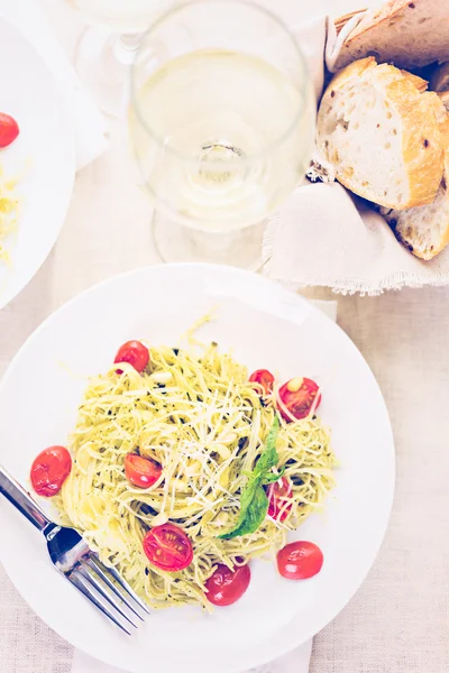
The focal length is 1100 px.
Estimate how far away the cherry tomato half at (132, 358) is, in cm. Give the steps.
Edges: (118, 349), (149, 360)
True size ≈ 2.0 cm
Size in the image = √((149 − 118)² + (360 − 349)²) = 33 px
Depth = focal length × true size ÷ size in the image = 1100 × 2.0 ÷ 33 = 66.7 cm
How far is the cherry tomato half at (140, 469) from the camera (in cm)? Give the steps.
Edges: (124, 471), (162, 471)
True size ≈ 2.2 cm
Size in the image = 162 − 124 = 38 px
Depth = focal length × true size ÷ size in the image = 1100 × 2.2 ÷ 38 = 63.7 cm
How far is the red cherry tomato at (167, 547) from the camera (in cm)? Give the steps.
Edges: (142, 547), (192, 547)
True size ≈ 3.0 cm
Size in the image = 192 − 142 = 50 px
Depth = focal length × true size ÷ size in the image = 1100 × 3.0 ÷ 50 = 66.0 cm
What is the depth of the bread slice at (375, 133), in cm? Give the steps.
Edges: (382, 63), (383, 207)
True size ≈ 8.8 cm
Size in the image = √((383 − 382)² + (207 − 63)²) = 144 px
Depth = focal length × true size ÷ size in the image = 1100 × 8.8 ÷ 144 = 67.2 cm
